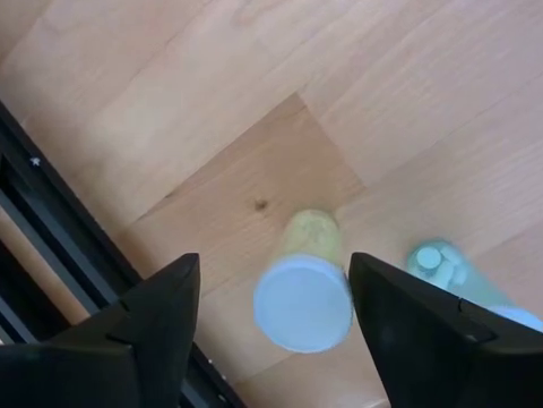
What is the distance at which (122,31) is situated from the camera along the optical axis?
0.484 feet

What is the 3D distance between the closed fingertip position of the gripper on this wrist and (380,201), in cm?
6.3

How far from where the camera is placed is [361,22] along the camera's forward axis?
0.136 metres

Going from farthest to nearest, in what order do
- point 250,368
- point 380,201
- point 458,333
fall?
1. point 250,368
2. point 380,201
3. point 458,333

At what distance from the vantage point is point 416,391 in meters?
0.070

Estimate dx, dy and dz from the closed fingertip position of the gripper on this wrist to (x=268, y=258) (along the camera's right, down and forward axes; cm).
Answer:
(-0.2, 0.4, 5.4)

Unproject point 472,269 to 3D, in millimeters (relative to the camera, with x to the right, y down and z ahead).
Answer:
(77, 25, 148)

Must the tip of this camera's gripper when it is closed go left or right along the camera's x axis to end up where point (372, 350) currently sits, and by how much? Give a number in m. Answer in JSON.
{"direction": "right", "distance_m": 0.024}

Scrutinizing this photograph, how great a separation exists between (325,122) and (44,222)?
127 mm

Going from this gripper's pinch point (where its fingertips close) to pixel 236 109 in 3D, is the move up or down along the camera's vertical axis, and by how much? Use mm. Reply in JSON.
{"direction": "up", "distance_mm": 59}

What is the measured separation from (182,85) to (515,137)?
12.8 cm

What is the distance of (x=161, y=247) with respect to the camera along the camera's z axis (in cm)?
16.9

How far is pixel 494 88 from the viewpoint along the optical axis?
5.37 inches

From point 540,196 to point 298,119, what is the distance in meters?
0.094

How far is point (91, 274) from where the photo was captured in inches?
6.09

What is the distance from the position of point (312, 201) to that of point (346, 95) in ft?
0.142

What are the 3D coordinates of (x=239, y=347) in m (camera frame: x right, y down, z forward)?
(-0.016, 0.070, 0.177)

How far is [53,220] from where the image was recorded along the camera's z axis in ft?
0.498

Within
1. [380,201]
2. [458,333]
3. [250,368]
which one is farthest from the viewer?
[250,368]

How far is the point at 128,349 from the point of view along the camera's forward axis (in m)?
0.054

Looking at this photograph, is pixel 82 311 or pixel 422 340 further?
pixel 82 311

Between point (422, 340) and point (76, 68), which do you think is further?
point (76, 68)

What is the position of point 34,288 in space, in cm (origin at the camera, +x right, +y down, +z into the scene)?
(-12.4, 4.4, 17.9)

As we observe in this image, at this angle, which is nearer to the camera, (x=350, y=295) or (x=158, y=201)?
(x=350, y=295)

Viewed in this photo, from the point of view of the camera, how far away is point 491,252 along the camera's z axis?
0.494ft

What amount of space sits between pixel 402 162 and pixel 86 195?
14.1cm

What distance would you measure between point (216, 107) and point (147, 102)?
1.22 inches
